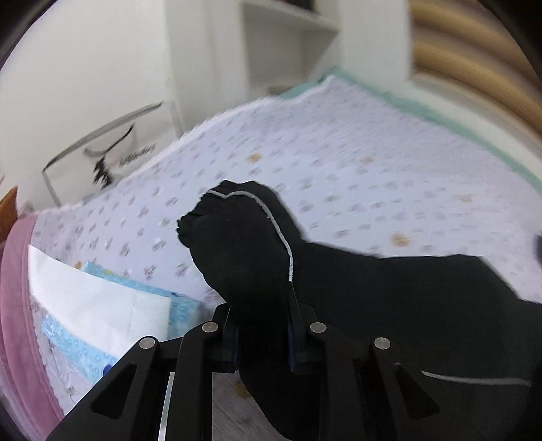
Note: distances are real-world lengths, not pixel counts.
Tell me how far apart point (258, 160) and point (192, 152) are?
5.58 inches

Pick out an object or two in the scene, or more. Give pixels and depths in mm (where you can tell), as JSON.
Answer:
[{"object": "bedspread", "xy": [356, 163], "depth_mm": 339}, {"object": "bunched sleeve", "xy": [237, 244]}]

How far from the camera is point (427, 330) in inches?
5.25

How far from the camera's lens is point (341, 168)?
0.323 m

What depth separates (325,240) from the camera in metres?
0.223

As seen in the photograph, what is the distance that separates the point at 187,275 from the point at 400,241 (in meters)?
0.240

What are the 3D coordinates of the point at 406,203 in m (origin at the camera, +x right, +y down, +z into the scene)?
(0.204, -0.040, 0.255)

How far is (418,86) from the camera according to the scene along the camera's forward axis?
0.483m

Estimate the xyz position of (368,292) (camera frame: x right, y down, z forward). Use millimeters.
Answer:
(86, 52, 158)

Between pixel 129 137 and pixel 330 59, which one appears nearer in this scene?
pixel 129 137

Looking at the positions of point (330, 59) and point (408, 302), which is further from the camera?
point (330, 59)

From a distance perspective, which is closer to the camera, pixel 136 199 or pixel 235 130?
pixel 136 199

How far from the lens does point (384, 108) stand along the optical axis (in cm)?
54.7

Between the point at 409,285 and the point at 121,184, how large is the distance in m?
0.486

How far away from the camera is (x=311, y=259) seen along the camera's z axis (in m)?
0.185

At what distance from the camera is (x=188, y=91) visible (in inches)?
16.90

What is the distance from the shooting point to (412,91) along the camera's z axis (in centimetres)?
51.5

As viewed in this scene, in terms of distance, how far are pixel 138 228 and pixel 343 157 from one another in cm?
36.2
